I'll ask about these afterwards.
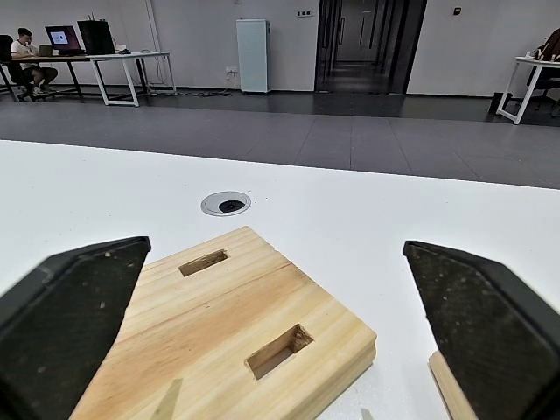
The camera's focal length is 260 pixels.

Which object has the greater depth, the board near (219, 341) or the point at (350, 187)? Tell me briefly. Looks like the point at (350, 187).
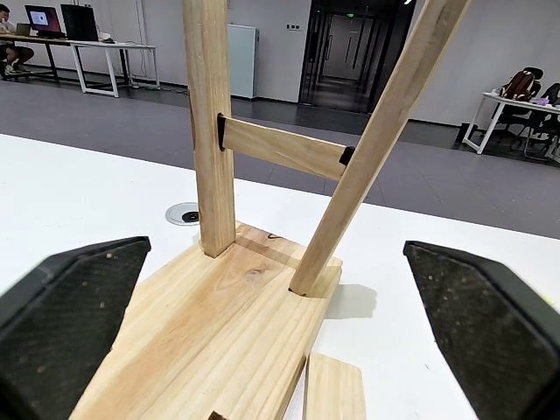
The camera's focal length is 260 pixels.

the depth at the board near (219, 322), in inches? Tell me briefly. About 7.6 inches from the camera.
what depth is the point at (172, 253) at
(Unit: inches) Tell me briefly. It's roughly 11.3 inches from the lens.
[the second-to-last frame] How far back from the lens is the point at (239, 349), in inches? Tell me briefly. Estimated at 5.5 inches.
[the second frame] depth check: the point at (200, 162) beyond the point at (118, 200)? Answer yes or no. no
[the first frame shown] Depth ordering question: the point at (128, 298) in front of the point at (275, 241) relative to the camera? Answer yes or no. yes
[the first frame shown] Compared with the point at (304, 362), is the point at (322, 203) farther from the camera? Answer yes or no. yes
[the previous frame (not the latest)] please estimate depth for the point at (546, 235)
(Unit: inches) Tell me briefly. Its depth is about 10.8 inches.
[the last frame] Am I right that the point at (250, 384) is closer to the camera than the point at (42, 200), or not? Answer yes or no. yes
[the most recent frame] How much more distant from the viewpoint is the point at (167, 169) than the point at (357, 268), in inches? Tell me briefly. The point at (167, 169) is 6.6 inches farther back.
